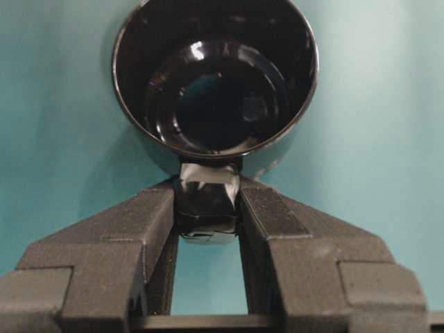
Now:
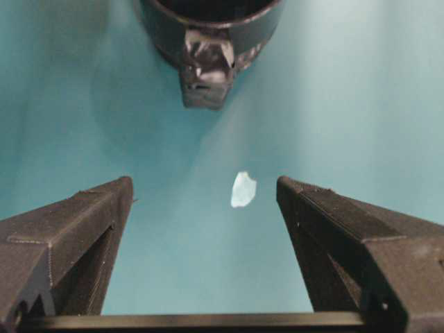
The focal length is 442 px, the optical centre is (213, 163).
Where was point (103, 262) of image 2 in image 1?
on the gripper
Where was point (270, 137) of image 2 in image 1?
hidden
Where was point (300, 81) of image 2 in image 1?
[324, 185]
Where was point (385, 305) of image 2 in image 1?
on the gripper
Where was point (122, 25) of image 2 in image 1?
[112, 127]
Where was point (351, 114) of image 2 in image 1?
[387, 222]
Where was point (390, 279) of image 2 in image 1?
on the gripper
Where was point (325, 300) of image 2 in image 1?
on the gripper
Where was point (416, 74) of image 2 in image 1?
out of view
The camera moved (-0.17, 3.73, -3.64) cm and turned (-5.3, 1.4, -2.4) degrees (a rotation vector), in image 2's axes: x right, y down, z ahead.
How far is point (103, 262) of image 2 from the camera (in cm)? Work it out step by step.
Match in image 1: it moves with the camera, so can't triangulate
Depth ≈ 13.5 cm
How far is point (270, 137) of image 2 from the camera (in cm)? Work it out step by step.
Match in image 1: hidden, so can't triangulate
Depth ≈ 22.9 cm
